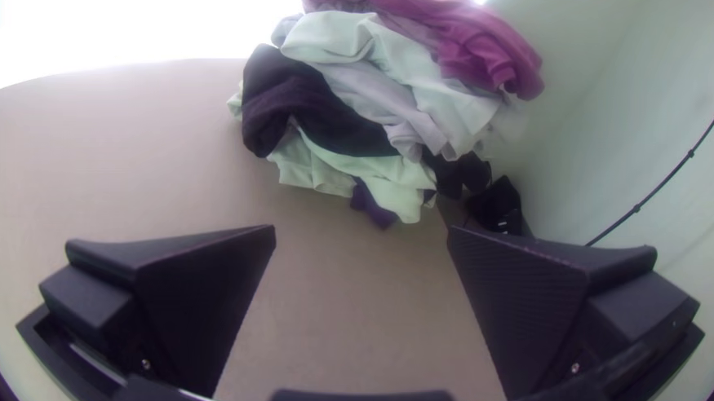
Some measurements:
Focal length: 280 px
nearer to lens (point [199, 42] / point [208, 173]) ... point [208, 173]
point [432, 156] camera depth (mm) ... 257
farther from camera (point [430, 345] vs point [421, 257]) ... point [421, 257]
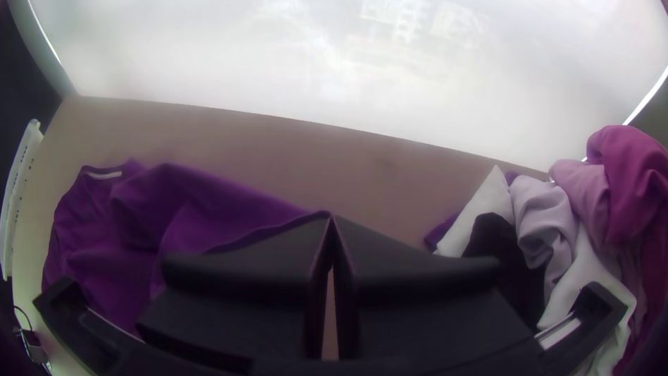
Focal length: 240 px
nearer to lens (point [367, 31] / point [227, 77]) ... point [367, 31]
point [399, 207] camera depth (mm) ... 271
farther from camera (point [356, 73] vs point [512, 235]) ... point [356, 73]
